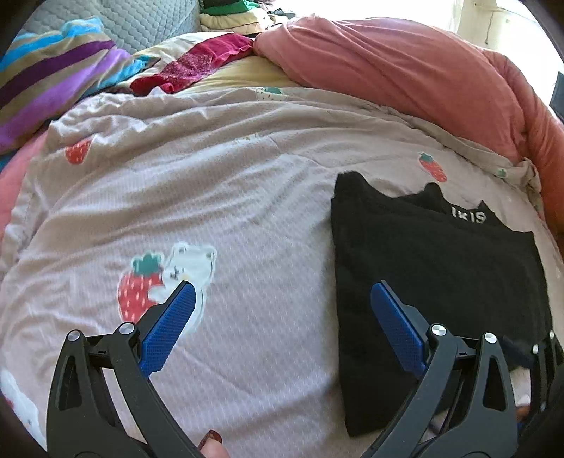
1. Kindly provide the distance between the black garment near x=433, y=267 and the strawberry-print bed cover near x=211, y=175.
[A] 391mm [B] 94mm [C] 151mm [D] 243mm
[D]
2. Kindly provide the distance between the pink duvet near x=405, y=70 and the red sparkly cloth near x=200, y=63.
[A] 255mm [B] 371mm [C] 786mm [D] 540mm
[D]
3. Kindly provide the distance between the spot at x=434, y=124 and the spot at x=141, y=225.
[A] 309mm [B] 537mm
[B]
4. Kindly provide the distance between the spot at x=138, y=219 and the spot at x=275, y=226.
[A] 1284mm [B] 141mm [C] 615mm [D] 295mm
[B]
